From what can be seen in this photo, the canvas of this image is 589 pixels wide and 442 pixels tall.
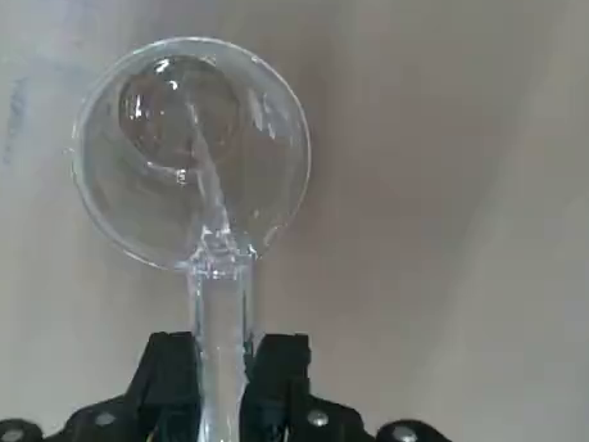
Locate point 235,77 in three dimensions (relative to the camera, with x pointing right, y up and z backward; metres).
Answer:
(-0.029, 0.070, -0.238)

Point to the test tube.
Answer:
(218, 327)

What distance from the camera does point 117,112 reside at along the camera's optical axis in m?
0.232

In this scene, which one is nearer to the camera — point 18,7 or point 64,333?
point 18,7

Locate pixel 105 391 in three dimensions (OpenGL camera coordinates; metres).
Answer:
(-0.111, -0.100, -0.286)

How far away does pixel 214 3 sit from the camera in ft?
0.752

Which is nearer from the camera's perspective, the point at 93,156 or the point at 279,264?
the point at 93,156

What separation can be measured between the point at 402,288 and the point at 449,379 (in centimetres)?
8.3

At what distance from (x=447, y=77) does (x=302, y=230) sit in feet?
0.374

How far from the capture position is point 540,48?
0.910ft

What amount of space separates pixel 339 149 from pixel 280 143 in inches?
1.37

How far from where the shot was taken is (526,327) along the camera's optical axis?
34.4 centimetres

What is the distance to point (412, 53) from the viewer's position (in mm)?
261

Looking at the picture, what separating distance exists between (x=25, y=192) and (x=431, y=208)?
222 millimetres

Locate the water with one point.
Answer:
[205,177]

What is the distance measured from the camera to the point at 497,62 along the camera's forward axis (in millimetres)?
274

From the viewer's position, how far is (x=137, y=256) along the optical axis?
256mm

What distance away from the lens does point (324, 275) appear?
29.4cm

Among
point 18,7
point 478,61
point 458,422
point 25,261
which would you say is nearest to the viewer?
point 18,7
